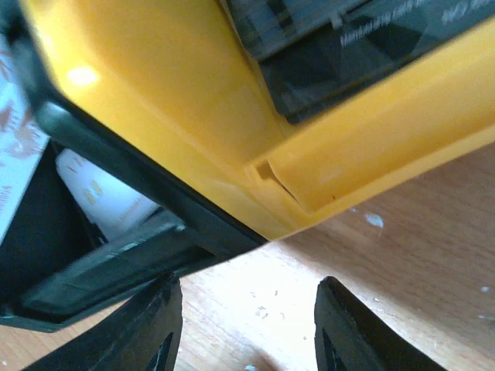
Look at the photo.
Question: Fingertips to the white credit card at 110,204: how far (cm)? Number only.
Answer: 8.7

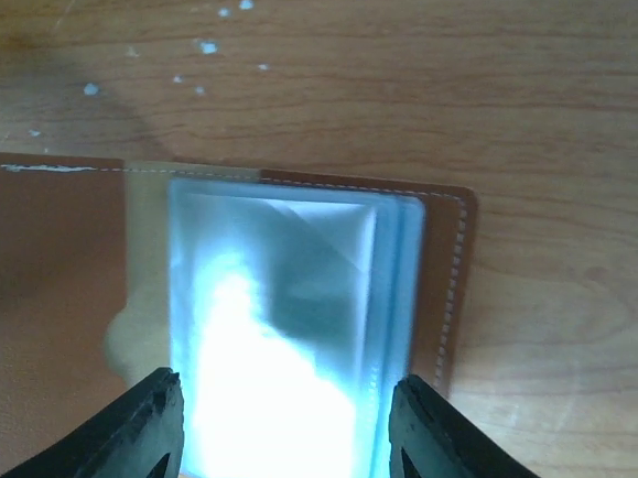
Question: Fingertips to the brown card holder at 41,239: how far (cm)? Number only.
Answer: 10.5

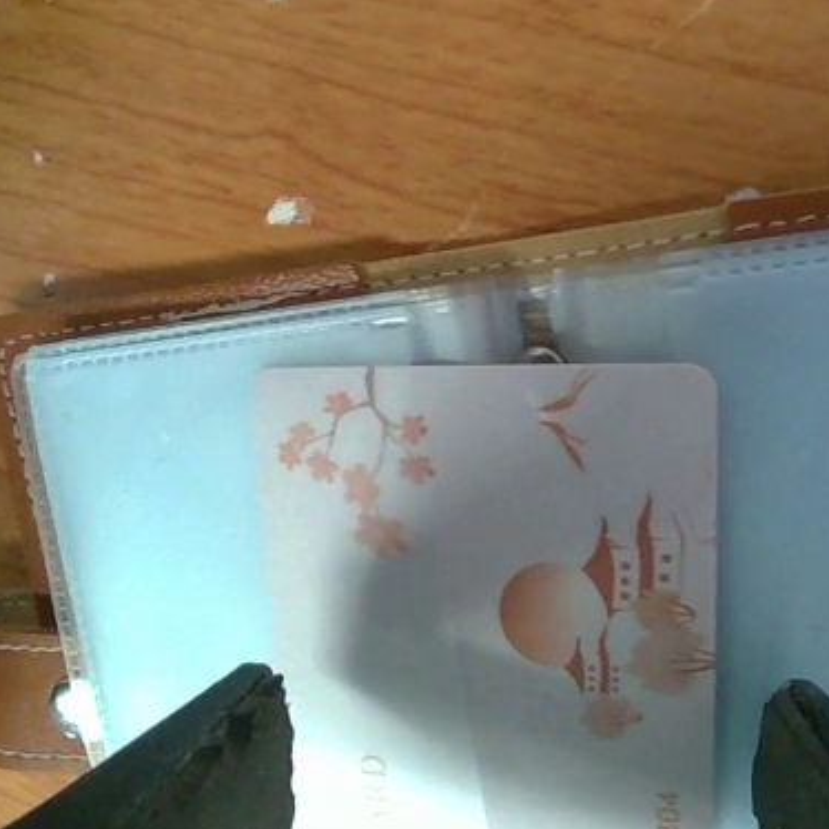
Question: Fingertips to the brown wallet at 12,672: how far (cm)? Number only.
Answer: 7.7

